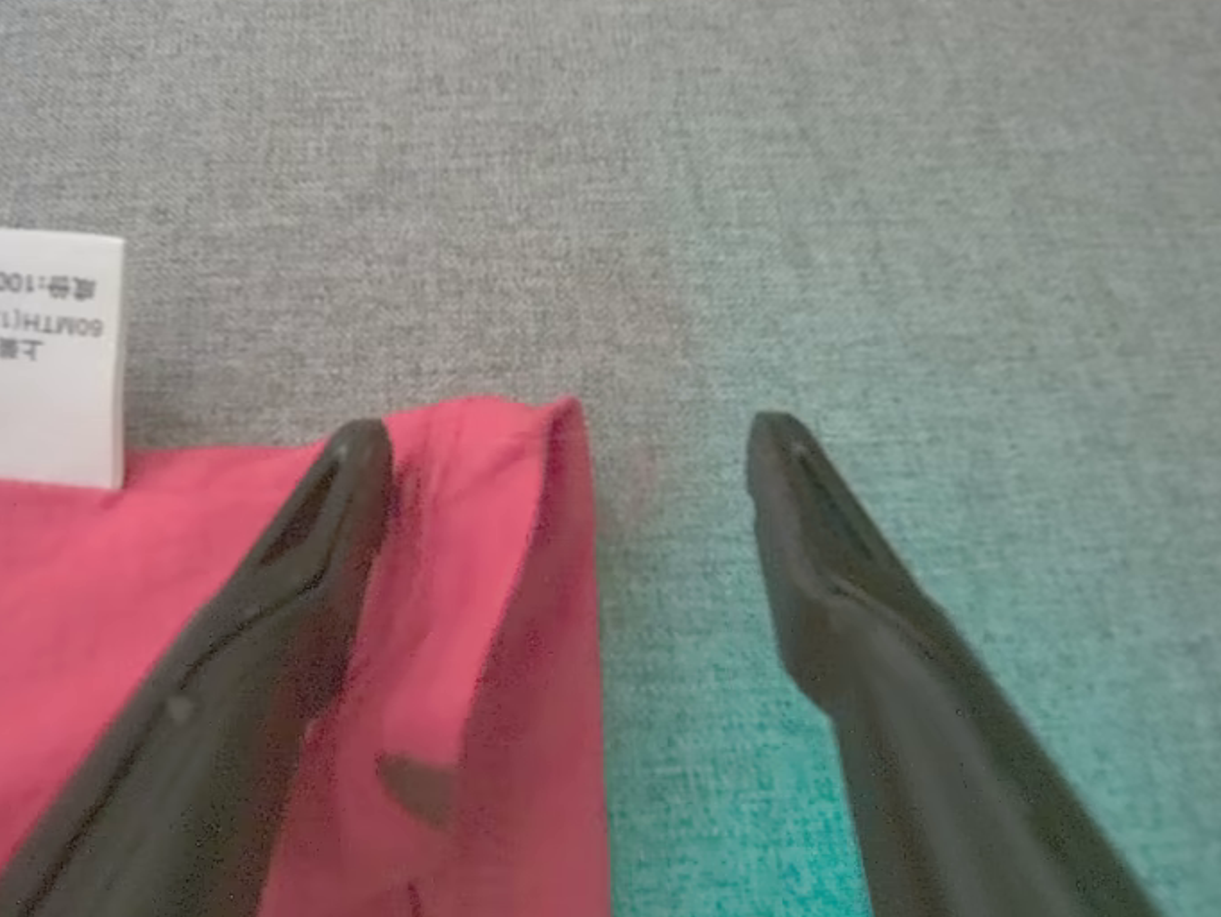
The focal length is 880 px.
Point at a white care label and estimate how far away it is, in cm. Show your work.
Pixel: (17, 299)
Endpoints: (10, 479), (27, 231)
Size in the image = √((27 - 10)² + (479 - 231)²) = 249 px
Actual size ≈ 3.2 cm
Distance from the camera = focal length × actual size / size in the image = 880 × 3.2 / 249 = 11.3 cm
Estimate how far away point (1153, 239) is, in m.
0.136
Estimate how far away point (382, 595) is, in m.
0.097
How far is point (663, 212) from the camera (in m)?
0.136
